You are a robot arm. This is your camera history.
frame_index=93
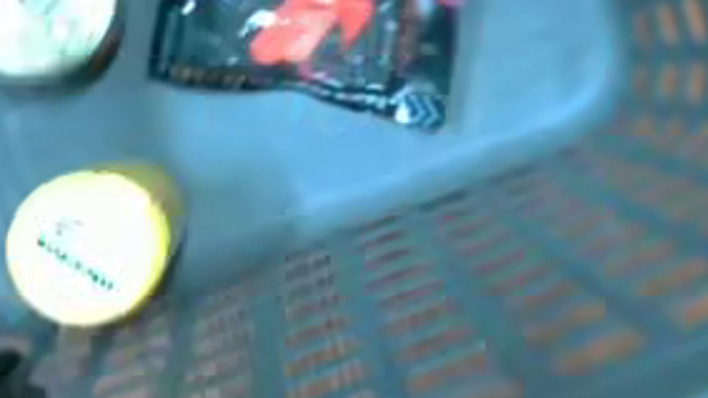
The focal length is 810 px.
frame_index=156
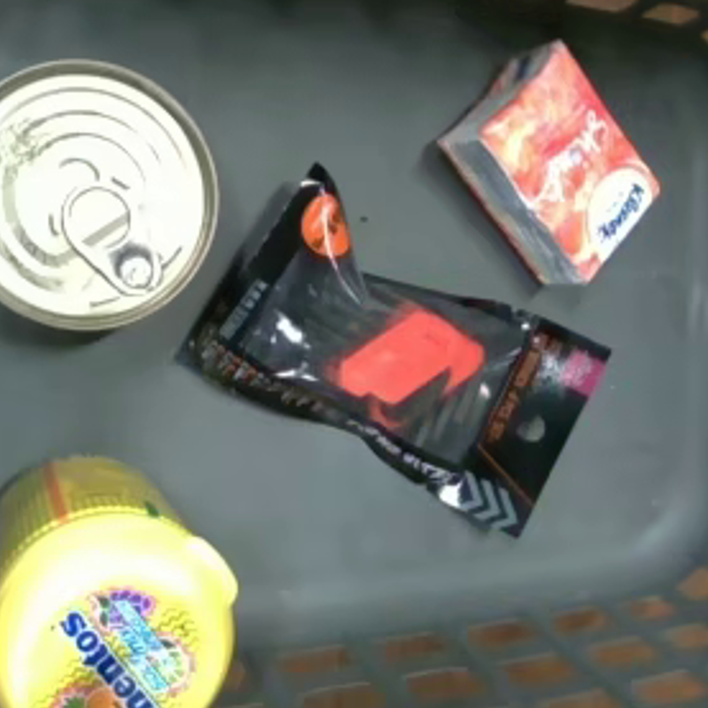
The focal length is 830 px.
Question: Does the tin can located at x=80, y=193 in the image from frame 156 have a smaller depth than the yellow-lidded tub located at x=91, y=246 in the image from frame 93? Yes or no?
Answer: yes

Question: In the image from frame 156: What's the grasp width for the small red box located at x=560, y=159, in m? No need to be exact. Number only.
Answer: 0.06

